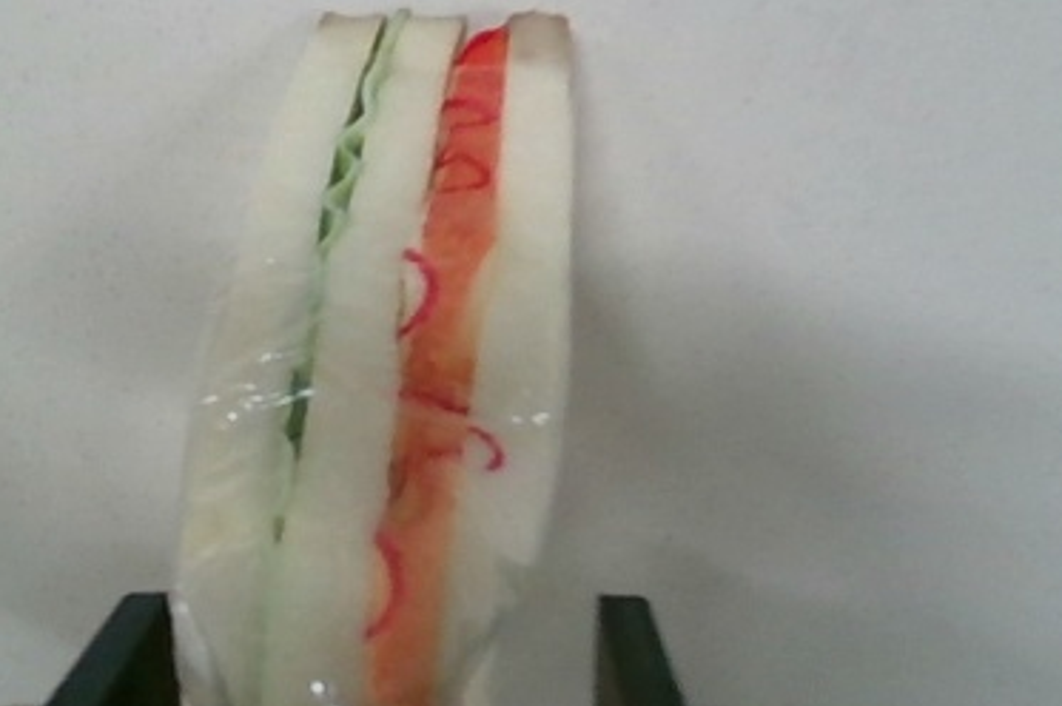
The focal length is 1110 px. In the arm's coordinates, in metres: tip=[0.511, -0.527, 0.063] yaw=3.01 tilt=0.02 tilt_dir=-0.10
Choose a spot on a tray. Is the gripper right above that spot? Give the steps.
Tray: pixel (926, 300)
Where the gripper would land: (392, 638)
Error right in the image ≈ 0.099 m
Error up in the image ≈ 0.039 m
Image right, in the arm's axes = (cos(yaw), sin(yaw)) = (cos(3.01), sin(3.01)) = (-0.991, 0.131)
Image up, in the arm's axes = (-sin(yaw), cos(yaw)) = (-0.131, -0.991)
Move = error right × image right + error up × image up = 0.099 × (-0.991, 0.131) + 0.039 × (-0.131, -0.991) = (-0.103, -0.026) m
Target = tip + move = (0.511, -0.527) + (-0.103, -0.026) = (0.408, -0.553) m
Distance to move = √((-0.103)² + (-0.026)²) = 0.106 m
Lined up (within 0.02 m)? 0.106 ≥ 0.02, so no
